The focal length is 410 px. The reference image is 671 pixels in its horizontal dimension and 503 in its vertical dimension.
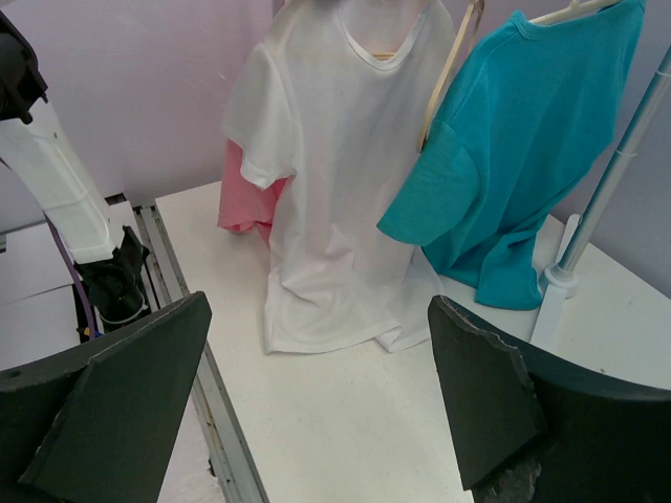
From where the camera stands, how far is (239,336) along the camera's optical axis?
2.015 ft

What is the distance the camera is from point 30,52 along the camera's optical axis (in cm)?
40.9

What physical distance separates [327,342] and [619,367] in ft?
1.382

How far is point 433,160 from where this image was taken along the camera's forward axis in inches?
16.91

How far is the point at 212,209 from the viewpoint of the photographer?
0.834 meters

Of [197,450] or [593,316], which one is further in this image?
[593,316]

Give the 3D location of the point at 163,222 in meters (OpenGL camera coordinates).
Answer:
(-0.340, 0.069, -0.805)

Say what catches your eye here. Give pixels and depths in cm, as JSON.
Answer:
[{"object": "pink garment", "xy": [246, 199], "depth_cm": 61.7}, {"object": "teal-blue shirt", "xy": [525, 136], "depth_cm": 53.5}]

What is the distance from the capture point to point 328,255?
2.068ft

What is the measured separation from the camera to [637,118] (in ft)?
1.579

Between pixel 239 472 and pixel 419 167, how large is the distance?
0.408 m

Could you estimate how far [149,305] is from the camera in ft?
2.144

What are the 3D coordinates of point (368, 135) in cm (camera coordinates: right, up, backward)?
(4.2, 15.6, -52.5)

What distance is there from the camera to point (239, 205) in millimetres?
630

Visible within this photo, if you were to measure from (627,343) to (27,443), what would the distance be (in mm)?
741

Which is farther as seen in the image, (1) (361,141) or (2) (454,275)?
(2) (454,275)

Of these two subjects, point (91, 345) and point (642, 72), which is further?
point (642, 72)

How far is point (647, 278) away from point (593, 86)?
1.214 ft
